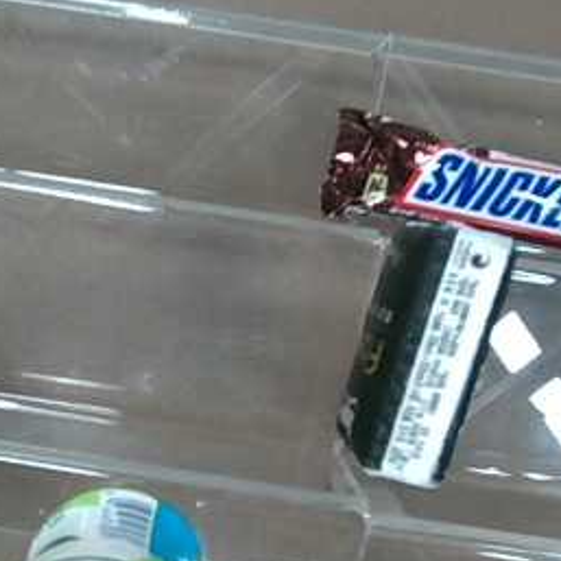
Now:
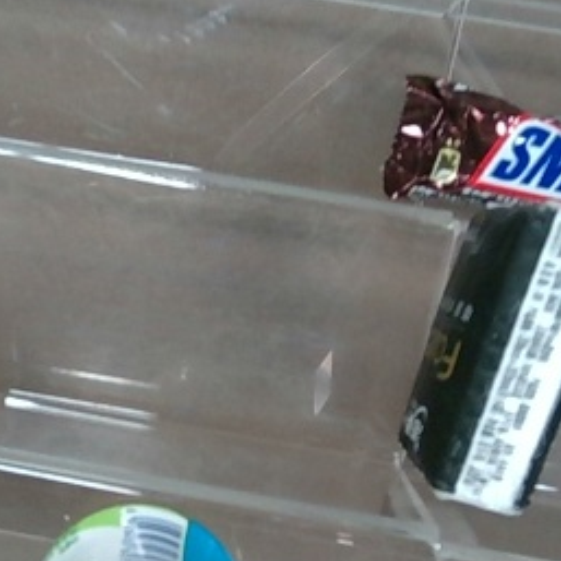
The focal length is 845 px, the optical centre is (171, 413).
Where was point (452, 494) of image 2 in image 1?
[379, 471]
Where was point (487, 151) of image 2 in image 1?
[411, 175]
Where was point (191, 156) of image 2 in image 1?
[149, 180]
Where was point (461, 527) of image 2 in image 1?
[391, 501]
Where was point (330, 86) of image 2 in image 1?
[273, 117]
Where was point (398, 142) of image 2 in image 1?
[333, 168]
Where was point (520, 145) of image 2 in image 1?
[438, 170]
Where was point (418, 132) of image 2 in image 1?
[350, 158]
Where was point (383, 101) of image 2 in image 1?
[319, 131]
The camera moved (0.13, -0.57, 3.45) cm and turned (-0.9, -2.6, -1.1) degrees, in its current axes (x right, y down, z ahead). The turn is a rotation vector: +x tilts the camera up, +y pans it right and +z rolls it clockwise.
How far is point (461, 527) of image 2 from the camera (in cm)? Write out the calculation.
Match in image 1: (391, 501)
Lens distortion: small
Corrected for the turn = (391, 501) rotated by (0.9, 2.6, 1.1) degrees = (430, 493)
Parallax in y = 493 - 527 = -34 px
Pixels from centre = 493 - 413 = 80 px
Depth = (focal length * move down - pixels from centre * move ahead) / parallax = (845 * (-0.57) - 80 * 3.45) / (-34) = (-481.65 - 276) / (-34) = -757.65 / (-34) = 22.3 cm
